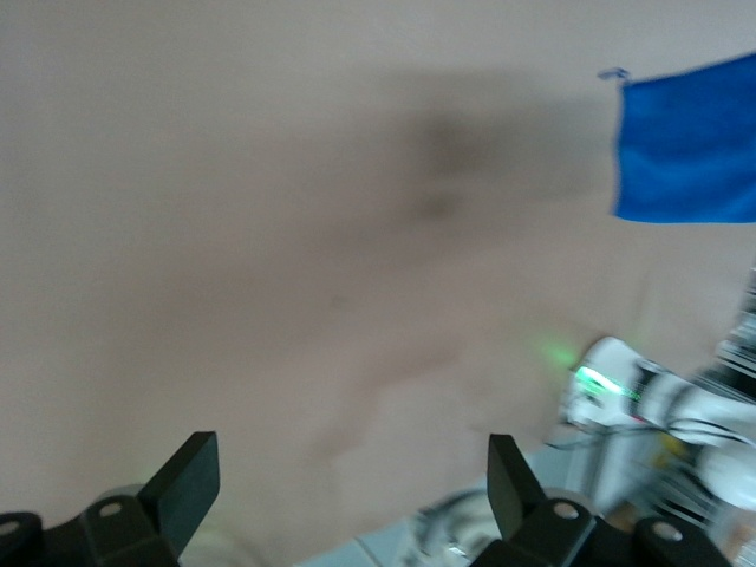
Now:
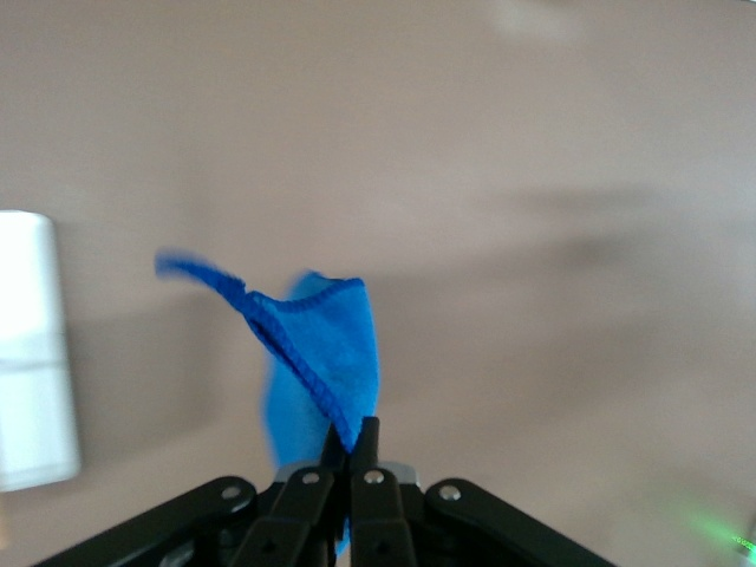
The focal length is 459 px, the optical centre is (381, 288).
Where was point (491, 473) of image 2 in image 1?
[351, 297]
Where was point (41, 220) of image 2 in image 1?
out of view
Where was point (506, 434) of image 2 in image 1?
[367, 262]
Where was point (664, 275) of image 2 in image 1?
[544, 119]
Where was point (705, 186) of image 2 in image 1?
[603, 24]
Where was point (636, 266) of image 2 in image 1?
[515, 106]
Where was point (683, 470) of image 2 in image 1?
[536, 303]
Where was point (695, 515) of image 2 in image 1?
[541, 340]
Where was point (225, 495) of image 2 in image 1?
on the gripper
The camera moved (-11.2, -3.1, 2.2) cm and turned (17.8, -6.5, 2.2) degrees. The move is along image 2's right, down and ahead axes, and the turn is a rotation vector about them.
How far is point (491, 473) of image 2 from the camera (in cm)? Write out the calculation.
Same point in image 1: (351, 297)
Lens distortion: small
Corrected for the turn = (351, 297) rotated by (-17.8, 6.5, -2.2) degrees = (407, 446)
Shift in x = 407 - 491 = -84 px
Pixels from centre = 407 - 381 = 26 px
Depth = (focal length · move right - pixels from centre · move ahead) / shift = (459 · (-11.2) - 26 · 2.2) / (-84) = (-5140.8 - 57.2) / (-84) = -5198 / (-84) = 61.9 cm
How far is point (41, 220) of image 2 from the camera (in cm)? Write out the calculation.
Same point in image 1: out of view, so can't triangulate
Depth by eye ≈ 39.8 cm
